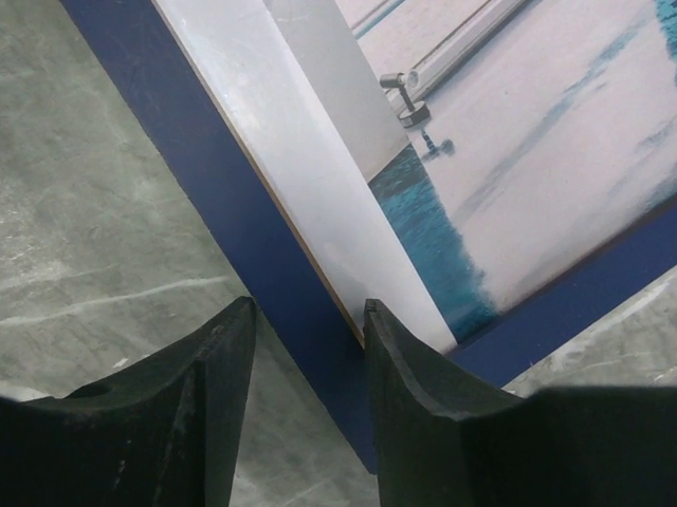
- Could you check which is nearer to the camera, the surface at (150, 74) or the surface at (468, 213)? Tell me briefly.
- The nearer one is the surface at (150, 74).
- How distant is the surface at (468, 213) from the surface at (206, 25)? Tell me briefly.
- Approximately 102 mm.
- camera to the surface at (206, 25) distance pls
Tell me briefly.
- Somewhere near 134 mm.
